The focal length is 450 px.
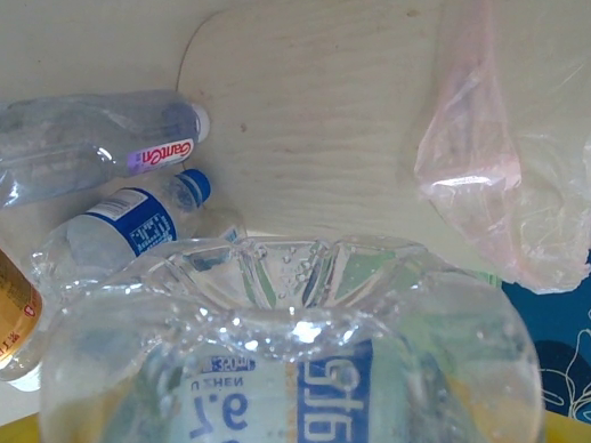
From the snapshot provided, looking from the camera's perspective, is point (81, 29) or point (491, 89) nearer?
point (491, 89)

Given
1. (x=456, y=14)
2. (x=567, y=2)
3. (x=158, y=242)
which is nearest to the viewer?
(x=567, y=2)

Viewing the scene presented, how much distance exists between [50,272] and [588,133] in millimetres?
286

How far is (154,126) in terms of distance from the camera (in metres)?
0.292

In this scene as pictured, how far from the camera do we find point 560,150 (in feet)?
0.764

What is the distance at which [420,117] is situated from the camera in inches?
10.32

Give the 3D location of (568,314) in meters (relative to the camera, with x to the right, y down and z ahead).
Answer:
(0.418, 0.143, 0.691)

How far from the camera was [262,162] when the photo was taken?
34.1 centimetres

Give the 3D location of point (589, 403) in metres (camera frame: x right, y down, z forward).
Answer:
(0.421, 0.261, 0.644)

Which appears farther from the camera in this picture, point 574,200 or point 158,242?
point 158,242

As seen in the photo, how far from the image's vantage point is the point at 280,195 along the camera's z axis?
35.2cm

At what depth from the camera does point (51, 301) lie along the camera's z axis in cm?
24.2

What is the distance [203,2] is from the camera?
397 mm

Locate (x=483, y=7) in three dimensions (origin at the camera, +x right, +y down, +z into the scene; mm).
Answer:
(103, -117, 250)

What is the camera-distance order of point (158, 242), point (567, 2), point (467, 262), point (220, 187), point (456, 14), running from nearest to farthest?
point (567, 2) → point (456, 14) → point (158, 242) → point (467, 262) → point (220, 187)

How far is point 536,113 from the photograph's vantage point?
233mm

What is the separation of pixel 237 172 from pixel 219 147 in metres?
0.024

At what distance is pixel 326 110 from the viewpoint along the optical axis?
0.299 metres

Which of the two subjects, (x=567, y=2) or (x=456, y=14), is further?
(x=456, y=14)

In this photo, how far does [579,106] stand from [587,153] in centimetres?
2.4

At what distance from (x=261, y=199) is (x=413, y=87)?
0.152m

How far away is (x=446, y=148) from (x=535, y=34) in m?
0.070

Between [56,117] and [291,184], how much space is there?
0.162m
